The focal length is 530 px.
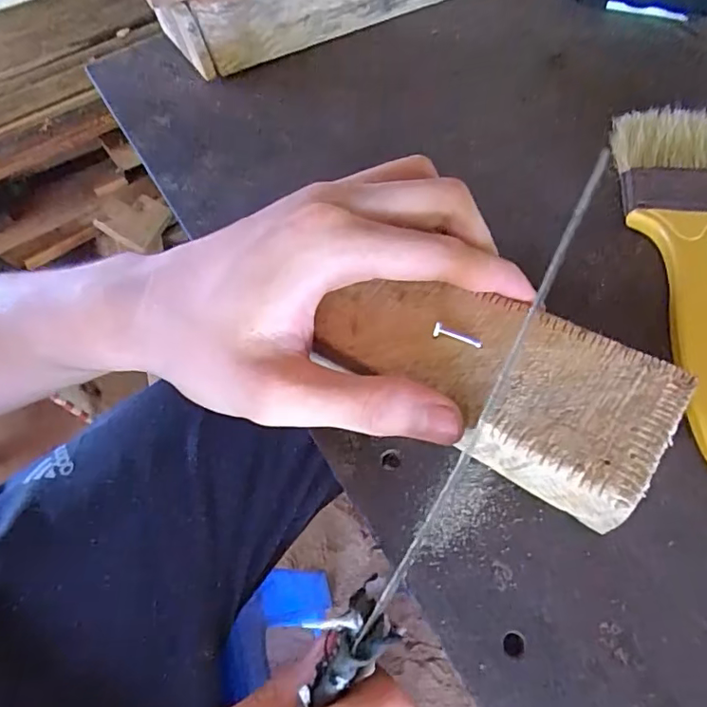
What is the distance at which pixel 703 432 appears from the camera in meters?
0.18

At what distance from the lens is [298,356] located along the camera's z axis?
177mm

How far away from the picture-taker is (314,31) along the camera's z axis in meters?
0.34

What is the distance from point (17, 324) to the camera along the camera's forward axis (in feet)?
0.71

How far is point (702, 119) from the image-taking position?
0.24 m

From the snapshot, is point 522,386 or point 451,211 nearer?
point 522,386

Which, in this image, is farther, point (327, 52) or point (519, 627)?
point (327, 52)

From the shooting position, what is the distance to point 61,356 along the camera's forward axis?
0.693 ft

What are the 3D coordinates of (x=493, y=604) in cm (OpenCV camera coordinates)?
(4.5, 8.0, 16.8)

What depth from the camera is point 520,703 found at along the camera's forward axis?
15.4 centimetres

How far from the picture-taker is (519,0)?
1.135 feet

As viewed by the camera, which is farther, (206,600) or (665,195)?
(206,600)

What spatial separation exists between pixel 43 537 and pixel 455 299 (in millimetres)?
320

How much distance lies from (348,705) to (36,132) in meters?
1.20

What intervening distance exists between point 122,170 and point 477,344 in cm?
117.3

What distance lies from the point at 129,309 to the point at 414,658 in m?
0.79

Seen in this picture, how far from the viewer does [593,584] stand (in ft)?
0.55

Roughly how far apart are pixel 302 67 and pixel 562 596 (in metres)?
0.33

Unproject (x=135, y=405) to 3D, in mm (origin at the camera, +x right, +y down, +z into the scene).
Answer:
(-161, 39, 400)

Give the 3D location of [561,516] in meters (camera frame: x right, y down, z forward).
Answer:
(0.071, 0.055, 0.178)

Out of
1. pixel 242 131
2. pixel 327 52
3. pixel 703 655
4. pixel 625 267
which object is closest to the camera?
pixel 703 655

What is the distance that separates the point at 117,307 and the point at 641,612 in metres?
0.20

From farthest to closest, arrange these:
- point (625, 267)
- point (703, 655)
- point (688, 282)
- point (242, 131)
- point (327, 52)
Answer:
1. point (327, 52)
2. point (242, 131)
3. point (625, 267)
4. point (688, 282)
5. point (703, 655)
